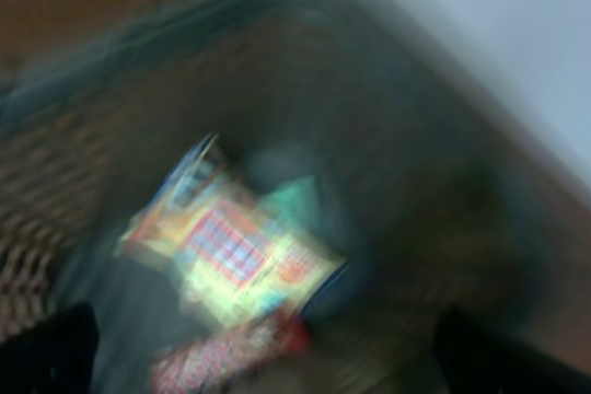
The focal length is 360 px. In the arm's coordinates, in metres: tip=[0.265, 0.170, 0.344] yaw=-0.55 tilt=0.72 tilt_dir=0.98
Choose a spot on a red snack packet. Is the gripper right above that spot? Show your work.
Red snack packet: at (199, 366)
Spot straight below the gripper: (252, 301)
Error right in the image: about -0.056 m
Error up in the image: about -0.068 m
Image right, in the arm's axes = (cos(yaw), sin(yaw)) = (cos(-0.55), sin(-0.55)) = (0.853, -0.523)
Image up, in the arm's axes = (-sin(yaw), cos(yaw)) = (0.523, 0.853)
Move = error right * image right + error up * image up = -0.056 * (0.853, -0.523) + (-0.068) * (0.523, 0.853) = (-0.083, -0.029) m
Target = tip + move = (0.265, 0.170) + (-0.083, -0.029) = (0.182, 0.141) m
Distance to move = sqrt((-0.083)^2 + (-0.029)^2) = 0.088 m
Lined up (within 0.02 m)? 0.088 >= 0.02, so no
